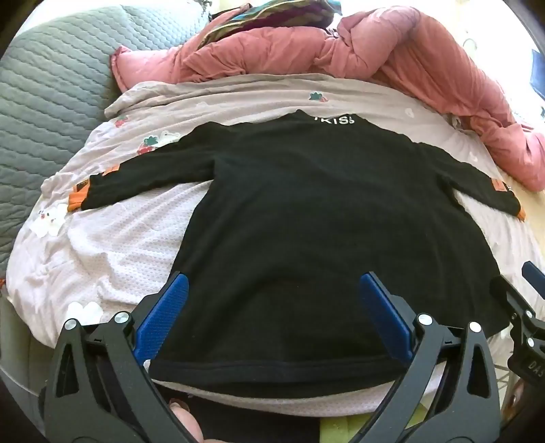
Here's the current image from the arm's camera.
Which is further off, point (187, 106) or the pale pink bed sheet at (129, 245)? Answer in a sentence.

Point (187, 106), it's more distant.

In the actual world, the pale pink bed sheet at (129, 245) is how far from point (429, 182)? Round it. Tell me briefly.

About 18 inches apart.

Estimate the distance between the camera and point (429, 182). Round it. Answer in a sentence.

It's about 11 inches away.

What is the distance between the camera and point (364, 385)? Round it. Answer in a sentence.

It's 5 inches away.

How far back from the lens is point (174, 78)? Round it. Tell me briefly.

21 inches or so.

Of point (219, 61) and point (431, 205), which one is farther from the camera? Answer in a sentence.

The more distant is point (219, 61).

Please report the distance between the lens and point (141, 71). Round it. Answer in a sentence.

That's 20 inches.

